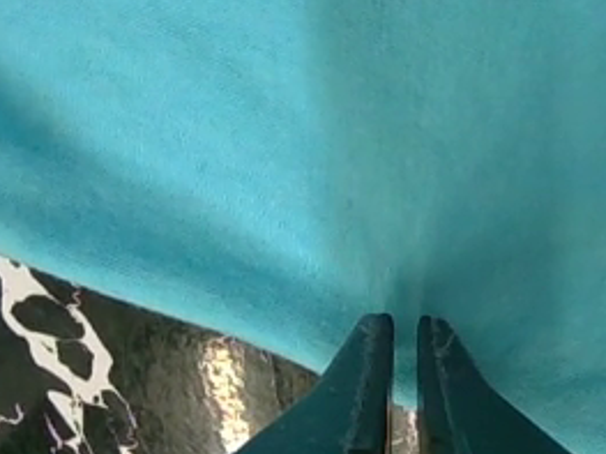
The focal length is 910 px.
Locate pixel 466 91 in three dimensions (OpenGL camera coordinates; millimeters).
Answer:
(23, 19, -125)

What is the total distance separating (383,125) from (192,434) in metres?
0.091

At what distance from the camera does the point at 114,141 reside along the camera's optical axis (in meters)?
0.155

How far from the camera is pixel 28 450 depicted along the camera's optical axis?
223 millimetres

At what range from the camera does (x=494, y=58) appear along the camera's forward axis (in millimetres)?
121

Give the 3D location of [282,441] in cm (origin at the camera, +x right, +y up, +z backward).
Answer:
(-0.2, -2.2, -9.5)

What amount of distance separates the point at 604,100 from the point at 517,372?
4.8cm

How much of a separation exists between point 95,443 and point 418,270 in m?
0.103

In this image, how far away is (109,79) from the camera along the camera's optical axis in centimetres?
14.9

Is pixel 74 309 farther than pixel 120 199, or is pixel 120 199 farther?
pixel 74 309

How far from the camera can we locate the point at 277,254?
151 mm

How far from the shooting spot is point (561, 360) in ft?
0.451

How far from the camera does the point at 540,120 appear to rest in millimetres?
122

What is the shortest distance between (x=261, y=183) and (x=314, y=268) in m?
0.016

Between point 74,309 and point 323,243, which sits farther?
point 74,309

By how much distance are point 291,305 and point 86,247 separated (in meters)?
0.039

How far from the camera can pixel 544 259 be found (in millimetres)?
132

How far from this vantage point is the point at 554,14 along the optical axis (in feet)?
0.378

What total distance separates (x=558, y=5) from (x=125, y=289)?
0.093 metres

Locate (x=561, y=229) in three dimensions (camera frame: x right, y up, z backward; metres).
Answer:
(0.038, 0.000, -0.129)
